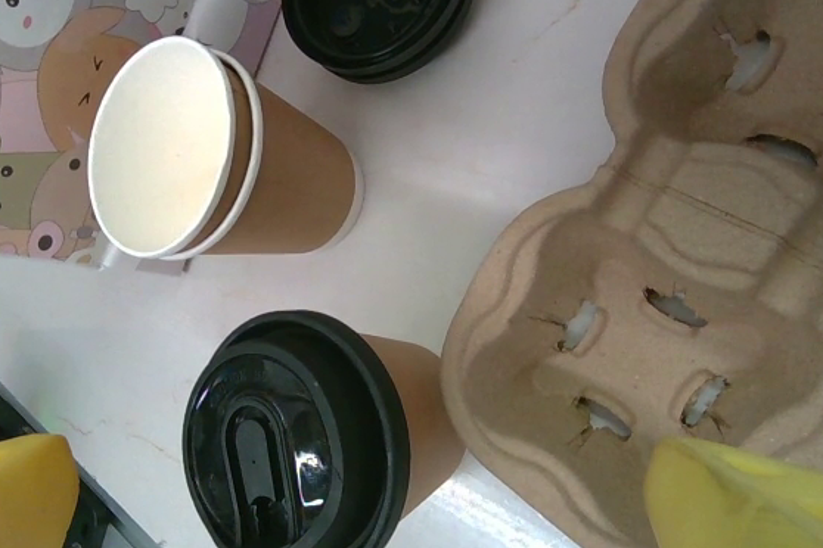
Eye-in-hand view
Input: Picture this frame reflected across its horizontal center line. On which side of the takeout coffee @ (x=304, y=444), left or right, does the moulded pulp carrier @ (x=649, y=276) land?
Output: Right
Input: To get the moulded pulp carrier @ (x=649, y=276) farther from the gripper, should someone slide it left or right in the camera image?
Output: Right
